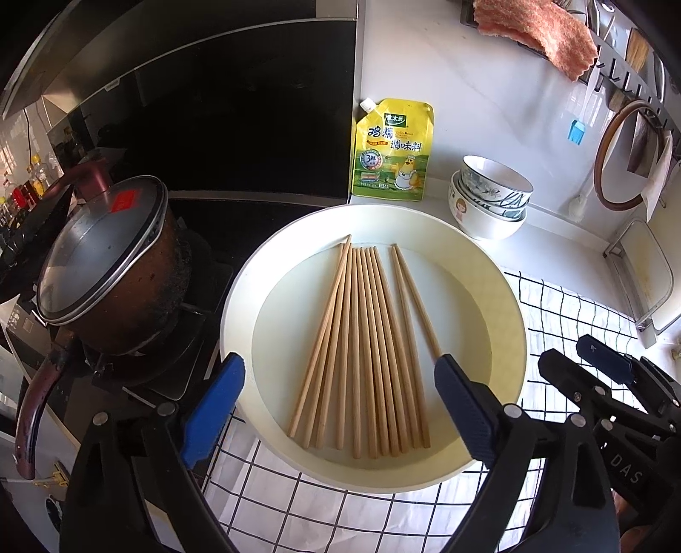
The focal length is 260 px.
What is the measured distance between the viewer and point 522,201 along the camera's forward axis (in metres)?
0.285

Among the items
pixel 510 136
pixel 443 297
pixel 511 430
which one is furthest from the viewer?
pixel 510 136

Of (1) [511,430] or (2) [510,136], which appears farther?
(2) [510,136]

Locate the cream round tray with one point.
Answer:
(506, 314)

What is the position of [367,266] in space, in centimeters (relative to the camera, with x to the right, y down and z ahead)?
(3.3, -2.2, 30.9)

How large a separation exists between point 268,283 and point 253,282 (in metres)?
0.032

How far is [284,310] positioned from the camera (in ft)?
0.907

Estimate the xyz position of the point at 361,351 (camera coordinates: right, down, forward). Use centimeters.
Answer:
(2.2, 6.5, 25.3)

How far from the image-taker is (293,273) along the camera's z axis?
0.303 meters

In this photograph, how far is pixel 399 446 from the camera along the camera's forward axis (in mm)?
201

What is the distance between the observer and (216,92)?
0.272 m

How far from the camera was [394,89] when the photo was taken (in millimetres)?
310

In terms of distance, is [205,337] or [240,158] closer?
[205,337]

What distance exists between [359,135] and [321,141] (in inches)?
2.93

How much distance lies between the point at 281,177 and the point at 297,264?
0.572 feet

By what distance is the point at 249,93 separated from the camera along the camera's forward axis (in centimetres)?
27.4

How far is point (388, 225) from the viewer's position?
1.024ft

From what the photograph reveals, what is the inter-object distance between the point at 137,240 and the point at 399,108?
0.390m
